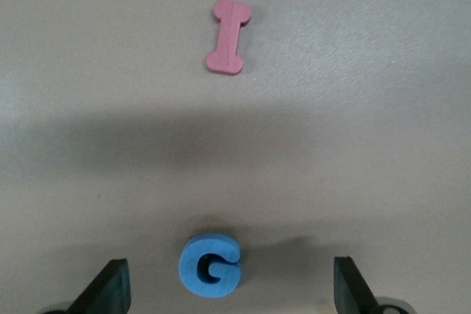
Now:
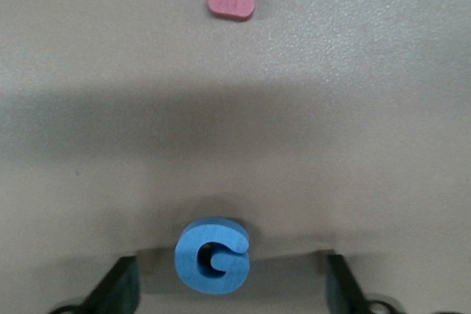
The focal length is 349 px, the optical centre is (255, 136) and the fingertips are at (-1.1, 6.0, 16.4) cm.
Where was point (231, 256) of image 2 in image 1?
[225, 265]
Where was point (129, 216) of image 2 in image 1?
[132, 221]
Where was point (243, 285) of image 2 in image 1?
[235, 289]
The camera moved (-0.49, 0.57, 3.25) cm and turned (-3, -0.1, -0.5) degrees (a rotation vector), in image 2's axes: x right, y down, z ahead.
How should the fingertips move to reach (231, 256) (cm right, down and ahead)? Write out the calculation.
Same point in image 1: (225, 265)
Lens distortion: small
Corrected for the turn = (225, 265) rotated by (3, 0.1, 0.5) degrees = (225, 244)
Disparity in y = 244 - 256 = -12 px
Pixels from centre = 244 - 136 = 108 px
Depth = (focal length * move down - pixels from centre * move ahead) / disparity = (349 * 0.57 - 108 * 3.25) / (-12) = (198.93 - 351) / (-12) = -152.07 / (-12) = 12.7 cm
Right of the camera = (x - centre x) * depth / focal length = (231 - 255) * 12.7 / 349 = -0.9 cm
Down from the camera = (y - centre y) * depth / focal length = (256 - 136) * 12.7 / 349 = 4.4 cm
Offset = (right, down, depth) - fingertips = (-0.9, 4.4, 12.7) - (-1.1, 6.0, 16.4) = (0.2, -1.6, -3.7) cm
Between the fingers? no
